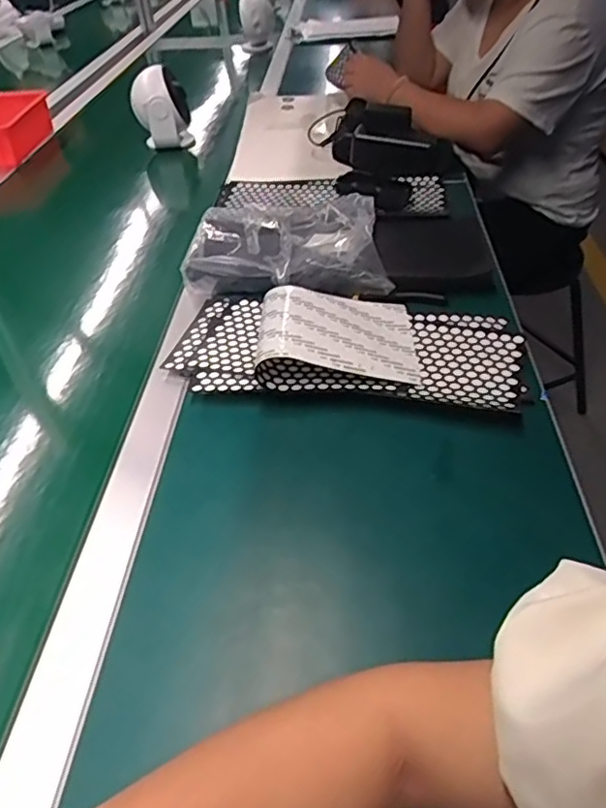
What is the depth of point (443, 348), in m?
0.597
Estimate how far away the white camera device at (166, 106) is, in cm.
114.4
